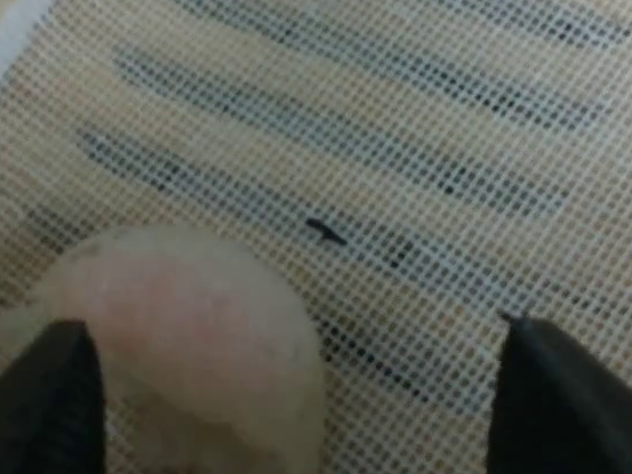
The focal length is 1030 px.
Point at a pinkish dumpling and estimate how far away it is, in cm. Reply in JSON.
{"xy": [193, 315], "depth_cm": 13.1}
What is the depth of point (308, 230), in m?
0.140
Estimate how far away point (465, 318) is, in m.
0.134
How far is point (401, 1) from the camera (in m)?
0.153
